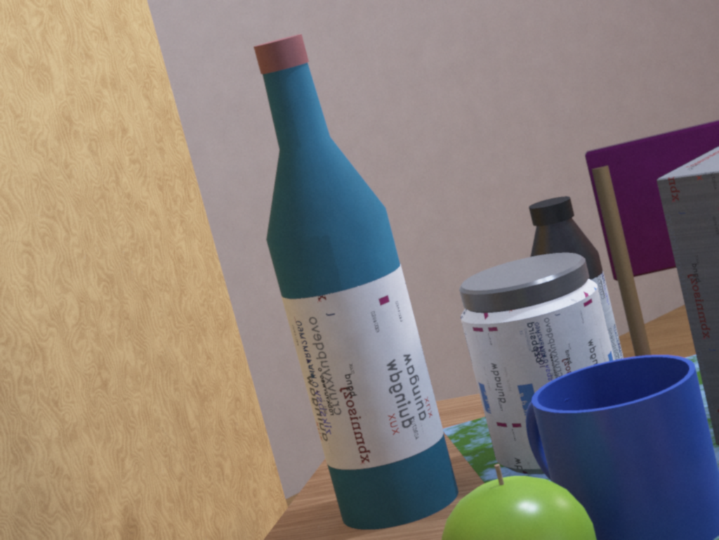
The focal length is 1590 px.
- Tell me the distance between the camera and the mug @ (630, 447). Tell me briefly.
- The mug @ (630, 447) sits about 806 millimeters away.
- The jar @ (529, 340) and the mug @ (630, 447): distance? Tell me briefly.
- They're about 172 millimeters apart.
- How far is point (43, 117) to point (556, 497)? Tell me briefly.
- About 441 millimeters, straight-line.
